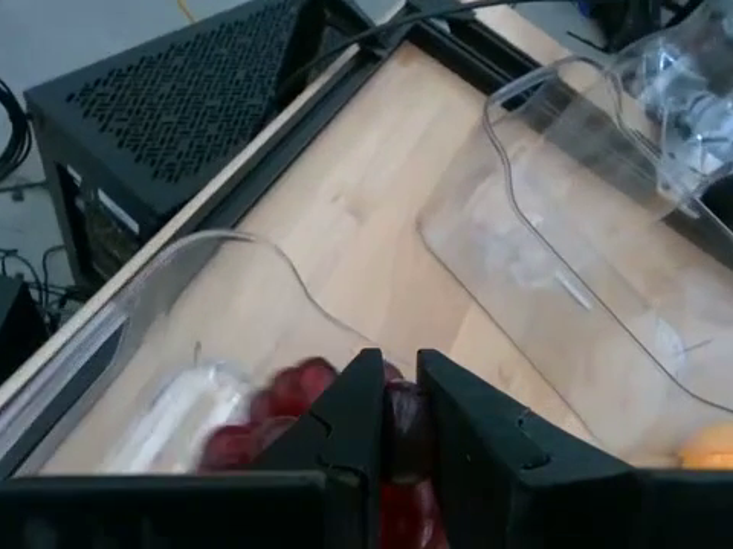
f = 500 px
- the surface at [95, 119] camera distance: 43.6 cm
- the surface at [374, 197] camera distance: 32.2 cm
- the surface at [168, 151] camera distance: 46.2 cm
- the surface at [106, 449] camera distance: 20.6 cm
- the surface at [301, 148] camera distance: 30.8 cm
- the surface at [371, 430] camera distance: 6.9 cm
